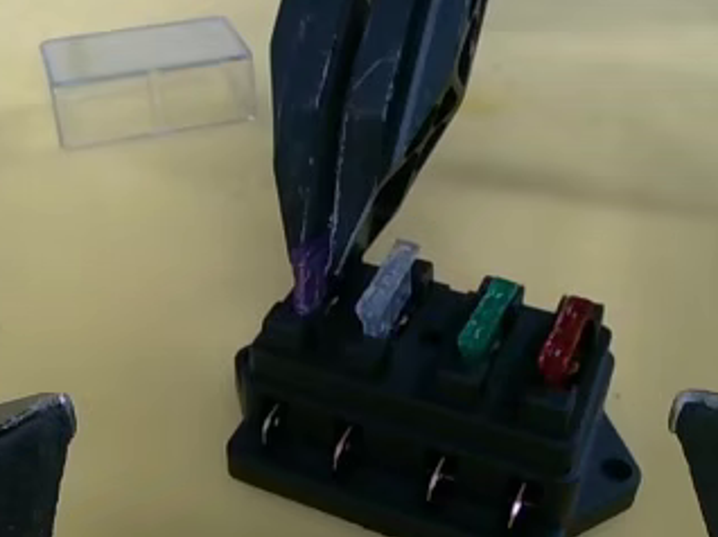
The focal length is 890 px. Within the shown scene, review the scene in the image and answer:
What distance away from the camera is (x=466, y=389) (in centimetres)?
16.2

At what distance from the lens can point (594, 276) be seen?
0.235 meters

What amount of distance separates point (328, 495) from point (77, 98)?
0.640 feet

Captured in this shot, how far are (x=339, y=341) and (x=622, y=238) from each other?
109 millimetres

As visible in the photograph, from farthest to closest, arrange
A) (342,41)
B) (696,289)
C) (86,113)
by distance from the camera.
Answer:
(86,113)
(696,289)
(342,41)

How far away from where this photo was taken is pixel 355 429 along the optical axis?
17.2cm

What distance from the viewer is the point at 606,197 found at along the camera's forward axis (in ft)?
0.875

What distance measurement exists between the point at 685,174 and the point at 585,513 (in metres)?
0.138

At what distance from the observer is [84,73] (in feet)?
1.011

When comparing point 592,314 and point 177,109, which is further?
point 177,109

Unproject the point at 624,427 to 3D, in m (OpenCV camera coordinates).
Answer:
(0.057, 0.034, 0.195)

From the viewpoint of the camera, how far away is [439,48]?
16.2 cm

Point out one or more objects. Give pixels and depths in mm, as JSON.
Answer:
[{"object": "cover", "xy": [150, 80], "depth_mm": 309}]

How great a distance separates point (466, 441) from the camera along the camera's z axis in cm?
16.3

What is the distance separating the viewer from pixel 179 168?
0.284m

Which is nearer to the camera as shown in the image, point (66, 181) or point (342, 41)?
point (342, 41)

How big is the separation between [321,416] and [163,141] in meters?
0.154

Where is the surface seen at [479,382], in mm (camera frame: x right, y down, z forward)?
(22, 21, 163)
